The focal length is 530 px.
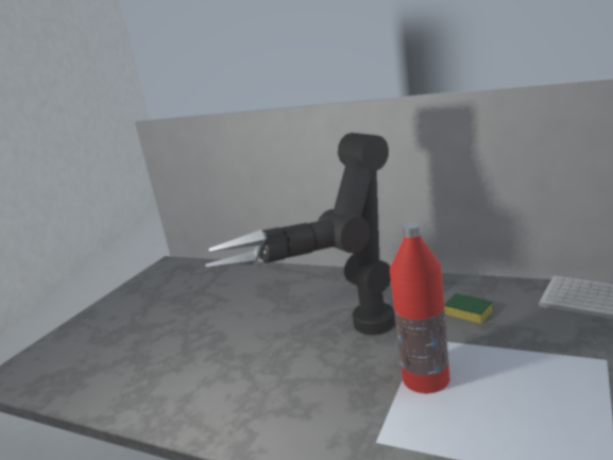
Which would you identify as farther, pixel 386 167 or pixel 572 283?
pixel 386 167

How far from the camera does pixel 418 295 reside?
885 millimetres

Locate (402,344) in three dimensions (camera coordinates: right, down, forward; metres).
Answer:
(0.171, 0.205, 0.948)

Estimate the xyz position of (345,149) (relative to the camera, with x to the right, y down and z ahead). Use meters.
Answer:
(0.080, -0.164, 1.058)

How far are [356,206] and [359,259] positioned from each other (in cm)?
15.6

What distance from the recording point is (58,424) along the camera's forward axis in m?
1.072

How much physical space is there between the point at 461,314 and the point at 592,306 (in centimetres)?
26.4

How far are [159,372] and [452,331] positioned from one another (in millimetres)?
636

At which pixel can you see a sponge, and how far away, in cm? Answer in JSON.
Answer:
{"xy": [467, 308], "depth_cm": 114.5}

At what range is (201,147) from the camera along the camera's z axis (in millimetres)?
1595

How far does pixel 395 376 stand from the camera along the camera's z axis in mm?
1017

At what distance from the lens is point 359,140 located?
3.387 feet

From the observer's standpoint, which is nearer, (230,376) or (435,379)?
(435,379)

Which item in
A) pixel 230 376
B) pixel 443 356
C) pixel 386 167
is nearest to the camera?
pixel 443 356

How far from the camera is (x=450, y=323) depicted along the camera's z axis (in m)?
1.152

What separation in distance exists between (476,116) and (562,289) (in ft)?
1.433

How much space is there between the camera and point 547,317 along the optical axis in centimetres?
111.6

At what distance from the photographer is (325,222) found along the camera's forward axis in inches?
38.87

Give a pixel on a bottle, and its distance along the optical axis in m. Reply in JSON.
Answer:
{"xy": [420, 313], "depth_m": 0.897}
